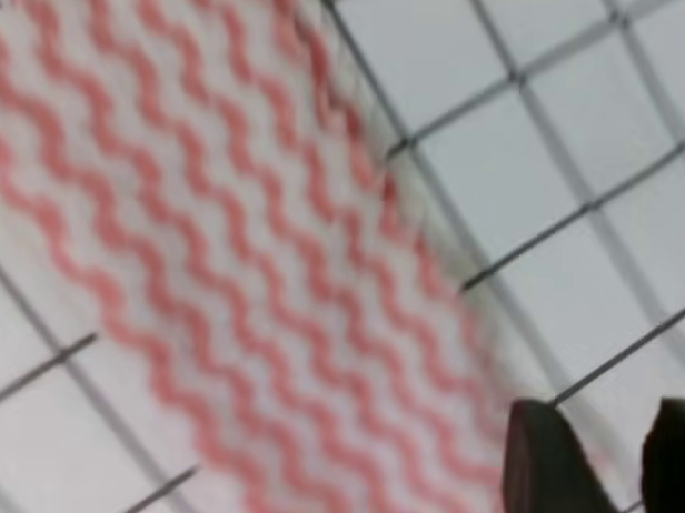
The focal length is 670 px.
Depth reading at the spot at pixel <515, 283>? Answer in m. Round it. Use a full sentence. Looking through the camera, the spot at pixel <515, 283> is about 0.24m away.
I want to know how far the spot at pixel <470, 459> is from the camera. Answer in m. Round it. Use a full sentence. The distance between the camera and the spot at pixel <470, 459> comes out to 0.24m.
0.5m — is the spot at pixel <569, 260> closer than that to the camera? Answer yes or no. yes
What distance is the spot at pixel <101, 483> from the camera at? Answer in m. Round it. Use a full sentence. The spot at pixel <101, 483> appears at a camera distance of 0.22m.
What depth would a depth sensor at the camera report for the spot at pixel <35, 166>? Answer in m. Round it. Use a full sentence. The distance between the lens and the spot at pixel <35, 166> is 0.20m.
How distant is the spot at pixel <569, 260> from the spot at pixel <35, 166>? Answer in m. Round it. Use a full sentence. The estimated distance from the spot at pixel <569, 260> to the spot at pixel <35, 166> is 0.18m.
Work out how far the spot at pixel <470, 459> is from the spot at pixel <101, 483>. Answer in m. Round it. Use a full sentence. The vector from the spot at pixel <470, 459> to the spot at pixel <101, 483> has a length of 0.13m.
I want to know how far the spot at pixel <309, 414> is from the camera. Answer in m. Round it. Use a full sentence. The camera is separated from the spot at pixel <309, 414> by 0.23m.
